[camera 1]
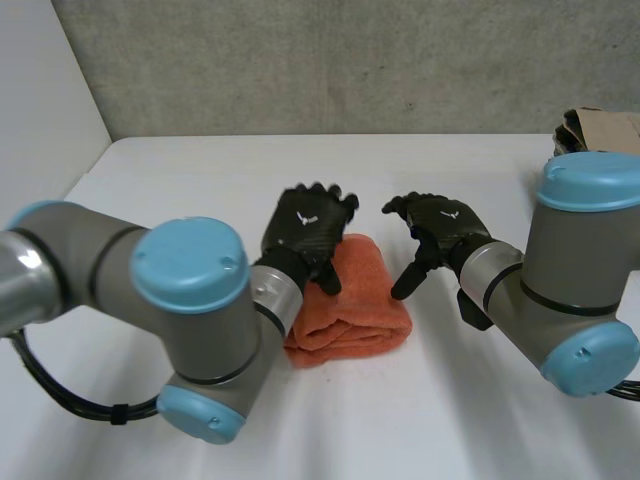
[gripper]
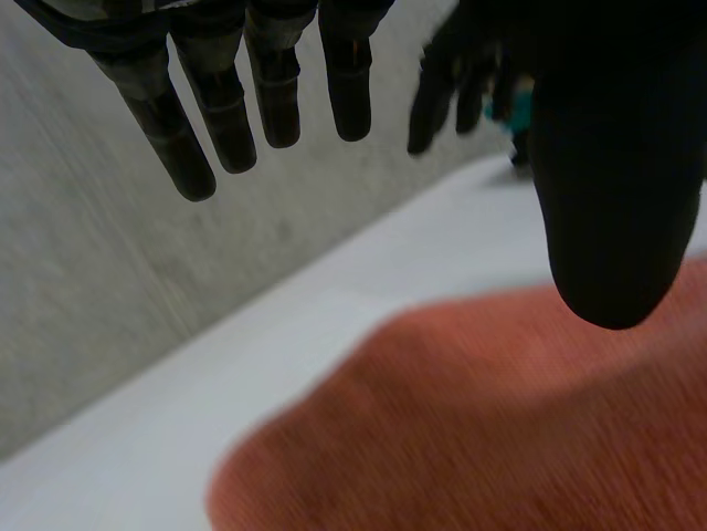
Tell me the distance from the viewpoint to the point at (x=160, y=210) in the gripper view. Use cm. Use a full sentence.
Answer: The photo places the point at (x=160, y=210) in the gripper view at a depth of 61.2 cm.
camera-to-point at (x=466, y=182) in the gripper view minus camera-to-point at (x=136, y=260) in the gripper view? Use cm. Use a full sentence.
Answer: The depth of the point at (x=466, y=182) in the gripper view minus the depth of the point at (x=136, y=260) in the gripper view comes out to 15.0 cm.
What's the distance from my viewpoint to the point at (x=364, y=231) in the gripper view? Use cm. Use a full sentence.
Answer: Seen from the camera, the point at (x=364, y=231) in the gripper view lies at a depth of 77.0 cm.
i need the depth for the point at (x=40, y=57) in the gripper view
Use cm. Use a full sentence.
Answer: In camera coordinates, the point at (x=40, y=57) in the gripper view has a depth of 53.5 cm.
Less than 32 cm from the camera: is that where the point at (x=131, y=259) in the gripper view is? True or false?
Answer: False
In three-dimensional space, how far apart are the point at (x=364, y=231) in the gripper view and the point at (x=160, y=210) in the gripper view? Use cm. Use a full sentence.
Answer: The distance separating the point at (x=364, y=231) in the gripper view and the point at (x=160, y=210) in the gripper view is roughly 33.4 cm.
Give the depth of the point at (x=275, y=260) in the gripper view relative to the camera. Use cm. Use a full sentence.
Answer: The z-distance from the camera to the point at (x=275, y=260) in the gripper view is 70.5 cm.
